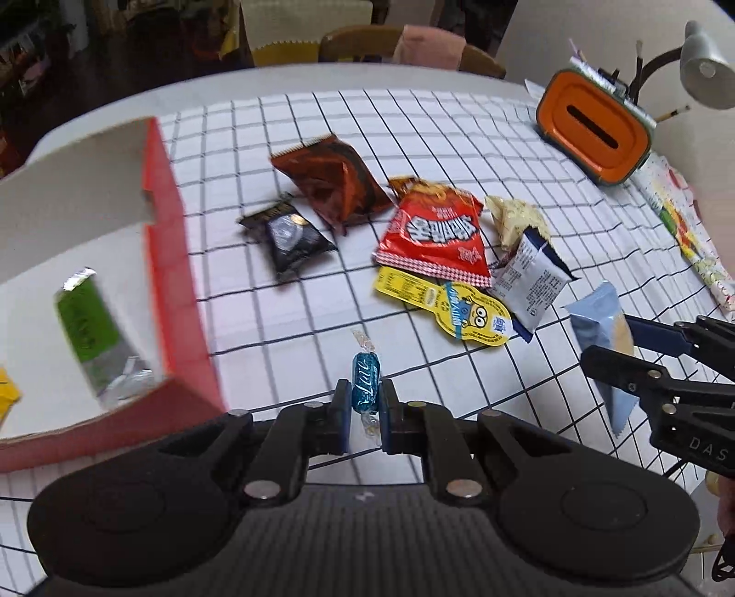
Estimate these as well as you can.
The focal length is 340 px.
Query: Is the red chip bag at (434, 229) further away from the camera than the spot at (275, 350)?
Result: yep
Query: Verify: the spot at (581, 150) has smaller depth from the camera than the spot at (373, 229).
Result: nope
Query: Figure out whether the spot at (413, 500) or the black packet is nearer the camera. Tell me briefly.
Result: The nearer one is the spot at (413, 500).
Query: Do you see a blue packet anywhere?
Result: yep
Query: Quick one: depth of the yellow minion pack? Tell me briefly.
Result: I'd estimate 275 mm.
